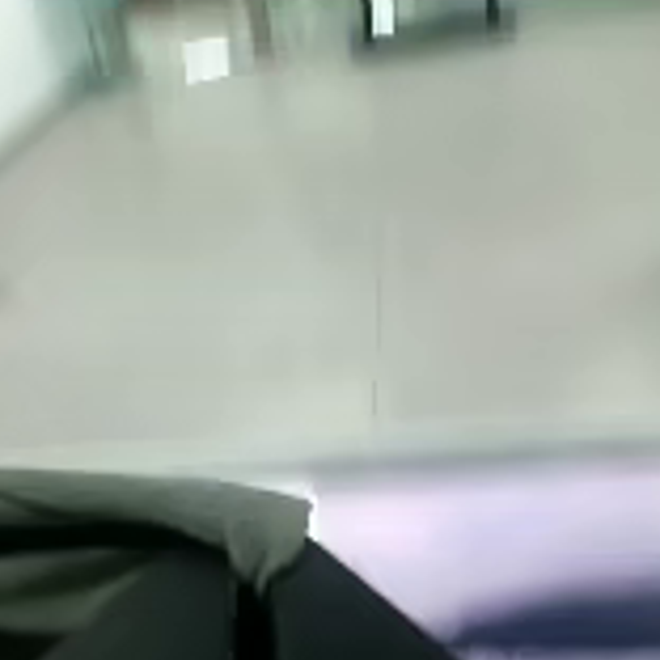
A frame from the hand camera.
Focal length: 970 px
lens-to-spot at x=116, y=649 distance: 10.4cm.
sensor-to-spot at x=344, y=619 distance: 11.5cm.
the spot at x=99, y=632 z distance from camera: 10.8cm.
real distance the spot at x=344, y=619 to the spot at x=116, y=619: 2.7cm.
estimated 3D distance, the spot at x=99, y=632 to the spot at x=116, y=649: 0.5cm.
Distance (the spot at x=298, y=577, the spot at x=289, y=649): 2.3cm.
